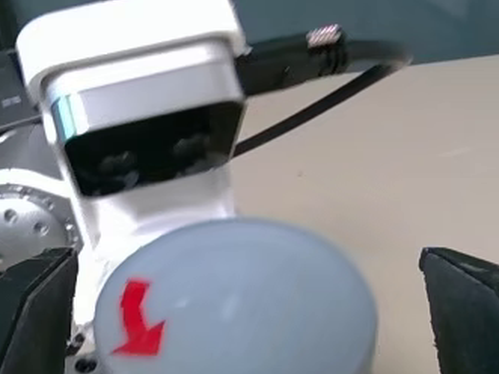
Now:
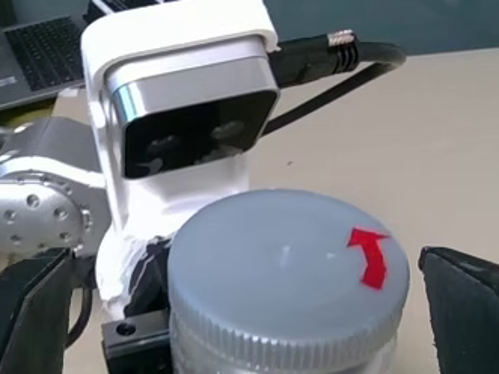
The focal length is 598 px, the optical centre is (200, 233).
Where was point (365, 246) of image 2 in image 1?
moved
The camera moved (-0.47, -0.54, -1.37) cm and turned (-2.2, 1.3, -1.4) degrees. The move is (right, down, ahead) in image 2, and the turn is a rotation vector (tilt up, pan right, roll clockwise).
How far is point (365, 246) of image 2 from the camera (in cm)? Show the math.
Same point in image 1: it moved, so can't triangulate
Depth ≈ 11.0 cm
